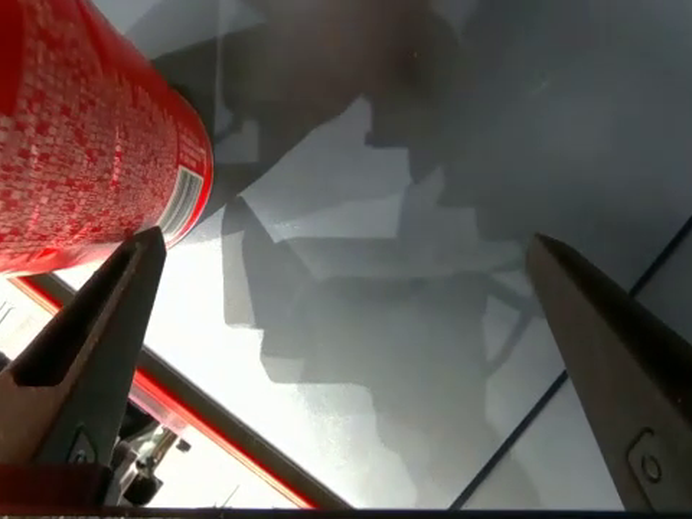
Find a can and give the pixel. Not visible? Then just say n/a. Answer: <0, 144>
